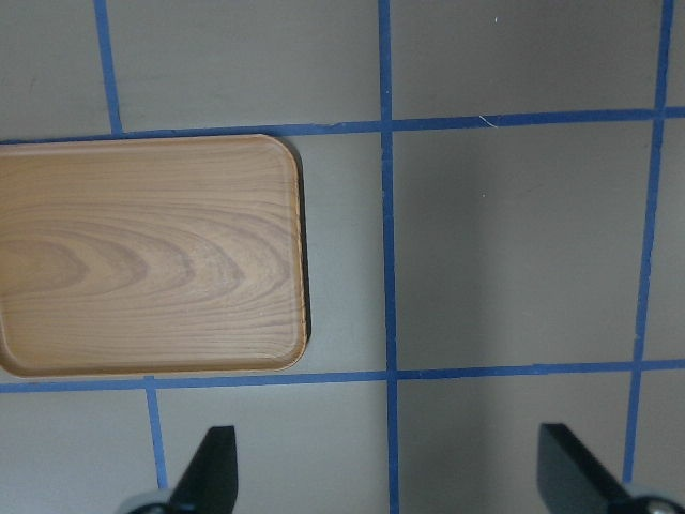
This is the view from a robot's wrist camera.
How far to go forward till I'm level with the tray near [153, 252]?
approximately 31.3 cm

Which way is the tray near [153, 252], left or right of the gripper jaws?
left

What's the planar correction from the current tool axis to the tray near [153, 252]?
left by 19.6 cm and up by 2.8 cm

